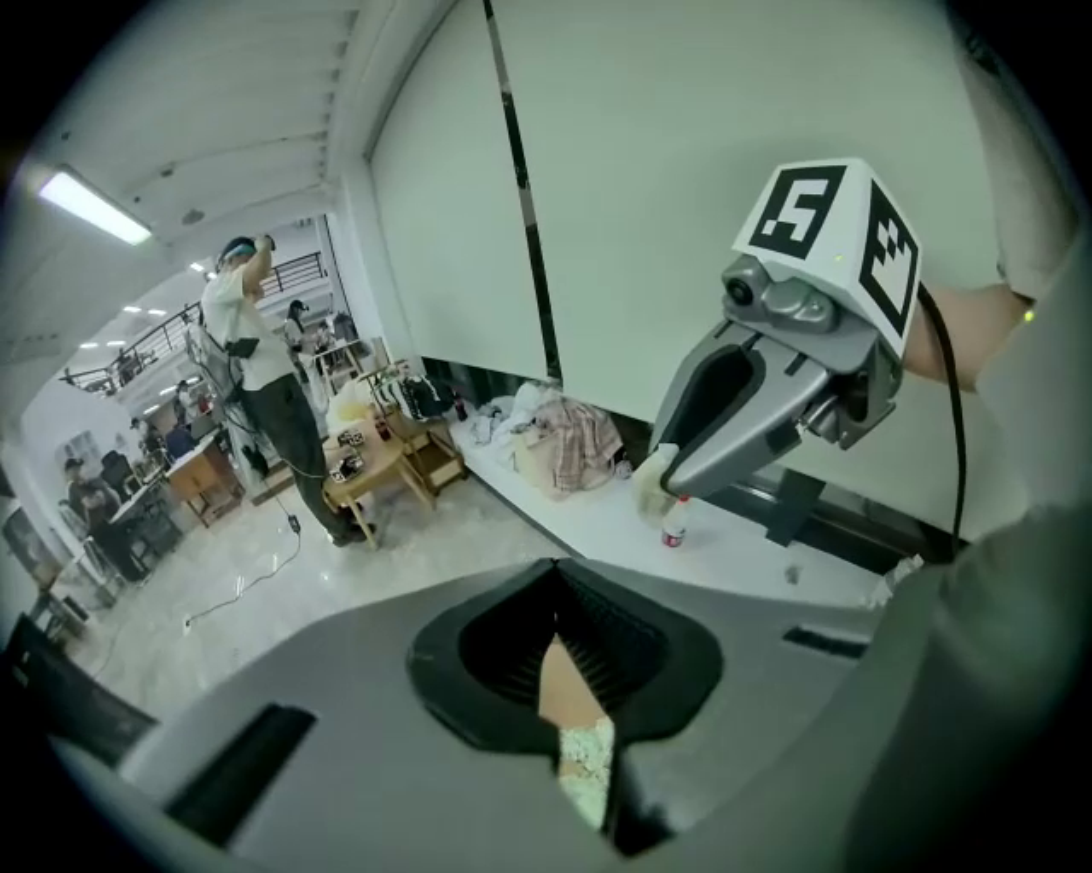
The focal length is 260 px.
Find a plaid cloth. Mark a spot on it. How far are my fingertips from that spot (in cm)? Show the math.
Where the fingertips would meet: pixel (566, 553), depth ≈ 11.0 cm
Plaid cloth: pixel (589, 440), depth ≈ 85.9 cm
Forward = object depth − fingertip depth = 85.9 − 11.0 = 74.9 cm
Right of the fingertips ≈ 12.9 cm
Down from the fingertips ≈ -3.4 cm
Total distance = √(forward² + right² + down²) = √(74.9² + 12.9² + (-3.4)²) = 76.1 cm
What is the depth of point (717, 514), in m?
0.771
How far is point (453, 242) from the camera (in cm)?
100.6
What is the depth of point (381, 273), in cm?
168.9
